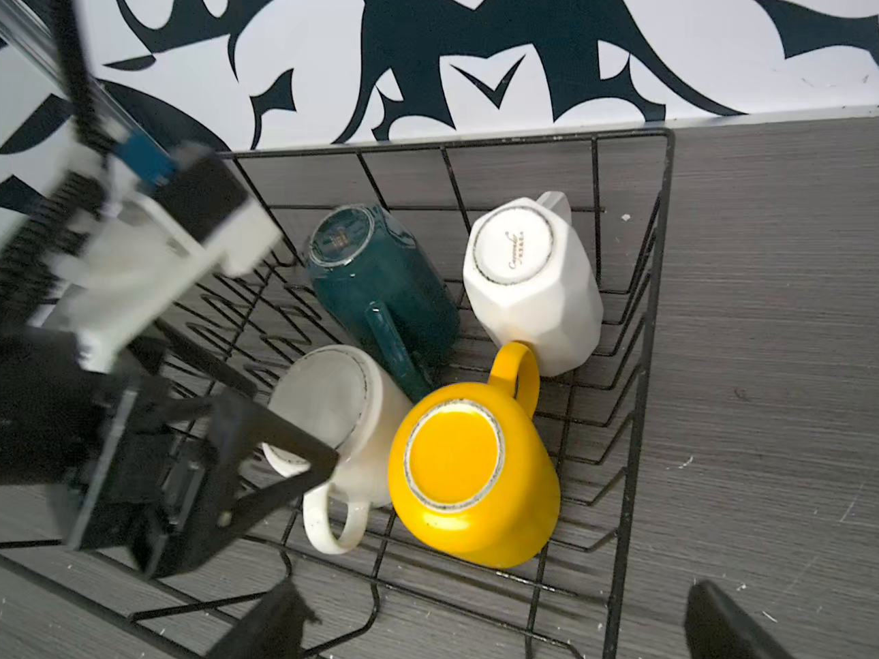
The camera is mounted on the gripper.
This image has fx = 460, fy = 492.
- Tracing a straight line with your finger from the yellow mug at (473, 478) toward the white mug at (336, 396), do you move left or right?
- left
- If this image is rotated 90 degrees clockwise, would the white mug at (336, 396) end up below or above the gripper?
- above
